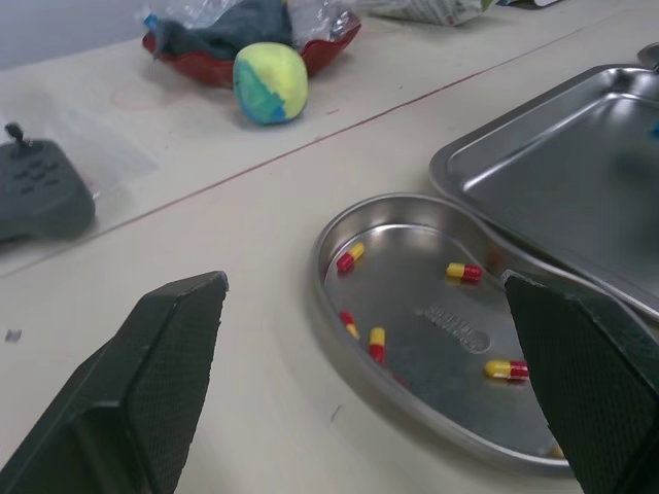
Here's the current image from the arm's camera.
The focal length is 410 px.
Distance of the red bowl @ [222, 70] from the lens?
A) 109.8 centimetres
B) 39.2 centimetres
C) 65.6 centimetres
B)
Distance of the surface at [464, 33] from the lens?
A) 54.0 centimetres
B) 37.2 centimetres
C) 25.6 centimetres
A)
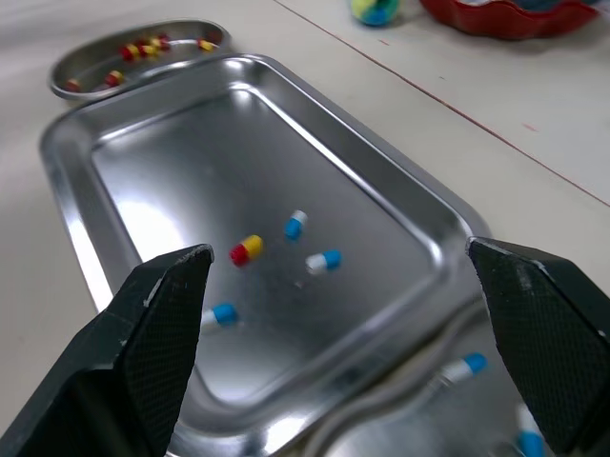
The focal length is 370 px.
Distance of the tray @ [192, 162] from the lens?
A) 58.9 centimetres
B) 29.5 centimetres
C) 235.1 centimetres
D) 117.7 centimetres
B)
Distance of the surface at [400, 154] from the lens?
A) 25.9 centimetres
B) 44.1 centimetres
A)
